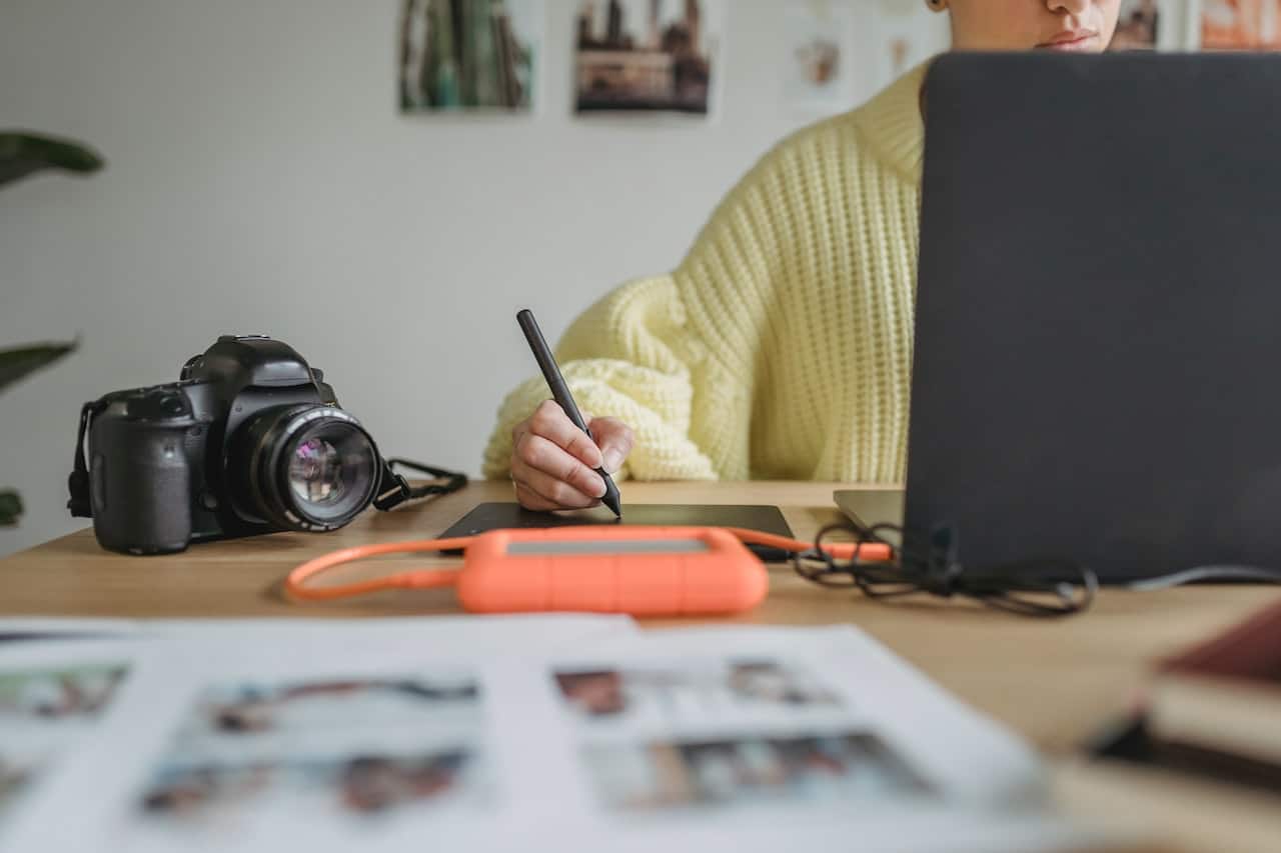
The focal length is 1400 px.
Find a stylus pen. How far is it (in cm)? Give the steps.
Position in the image: (562, 396)
Edges: (521, 311), (621, 516)
Size in pixels = √((621 - 521)² + (516 - 311)²) = 228 px
True size ≈ 13.3 cm
Depth = focal length × true size / size in pixels = 1400 × 13.3 / 228 = 81.7 cm
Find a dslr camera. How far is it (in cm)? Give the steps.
Position in the image: (229, 455)
Edges: (76, 463), (464, 478)
Size in pixels = √((464 - 76)² + (478 - 463)²) = 388 px
True size ≈ 20.2 cm
Depth = focal length × true size / size in pixels = 1400 × 20.2 / 388 = 72.9 cm
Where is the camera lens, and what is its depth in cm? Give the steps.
Position in the image: (304, 468)
Edges: (228, 463), (380, 471)
Size in pixels = √((380 - 228)² + (471 - 463)²) = 152 px
True size ≈ 8.0 cm
Depth = focal length × true size / size in pixels = 1400 × 8.0 / 152 = 73.7 cm
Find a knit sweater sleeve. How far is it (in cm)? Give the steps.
Position in the image: (677, 349)
Edges: (502, 477), (787, 156)
Size in pixels = √((787 - 502)² + (477 - 156)²) = 429 px
True size ≈ 36.3 cm
Depth = focal length × true size / size in pixels = 1400 × 36.3 / 429 = 118.5 cm
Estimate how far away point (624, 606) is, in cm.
59.8
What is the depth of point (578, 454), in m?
0.818
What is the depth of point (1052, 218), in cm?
61.5
